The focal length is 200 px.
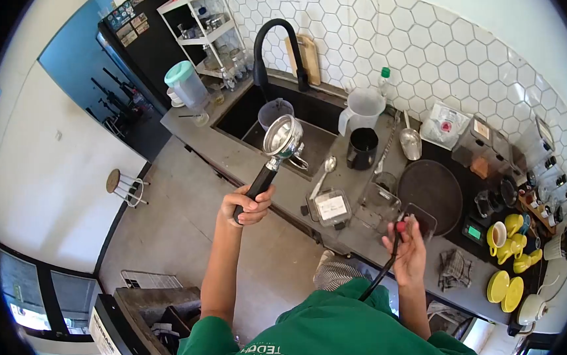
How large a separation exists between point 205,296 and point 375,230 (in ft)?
1.70

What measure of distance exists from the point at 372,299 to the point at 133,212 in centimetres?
245.3

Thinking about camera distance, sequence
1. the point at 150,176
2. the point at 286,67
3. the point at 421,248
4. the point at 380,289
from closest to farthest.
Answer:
the point at 421,248, the point at 380,289, the point at 286,67, the point at 150,176

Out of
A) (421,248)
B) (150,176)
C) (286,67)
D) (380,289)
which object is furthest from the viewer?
(150,176)

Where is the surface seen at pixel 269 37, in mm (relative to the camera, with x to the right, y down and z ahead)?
(-74, -662, 789)

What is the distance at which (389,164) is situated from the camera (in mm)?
652

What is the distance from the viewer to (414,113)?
67.9cm

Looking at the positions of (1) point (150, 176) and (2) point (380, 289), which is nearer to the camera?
(2) point (380, 289)

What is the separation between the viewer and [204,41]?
29.98 inches

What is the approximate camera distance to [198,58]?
1.03 m

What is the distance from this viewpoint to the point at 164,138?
2444 mm

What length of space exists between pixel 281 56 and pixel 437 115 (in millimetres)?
750

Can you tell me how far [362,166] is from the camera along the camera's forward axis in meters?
0.67

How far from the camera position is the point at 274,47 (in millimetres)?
842

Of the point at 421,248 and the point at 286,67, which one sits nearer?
the point at 421,248

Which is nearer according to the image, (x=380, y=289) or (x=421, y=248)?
(x=421, y=248)

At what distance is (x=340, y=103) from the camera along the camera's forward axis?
83.2 centimetres

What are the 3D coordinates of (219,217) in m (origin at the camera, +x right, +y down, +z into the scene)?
(-0.128, 0.078, 0.382)

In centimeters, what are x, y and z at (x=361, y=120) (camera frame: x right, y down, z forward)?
(27.0, -20.0, 65.1)

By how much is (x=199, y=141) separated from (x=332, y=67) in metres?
0.74

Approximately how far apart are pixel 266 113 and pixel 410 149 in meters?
0.65

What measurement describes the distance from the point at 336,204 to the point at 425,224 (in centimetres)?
29.0

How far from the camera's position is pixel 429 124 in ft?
1.90
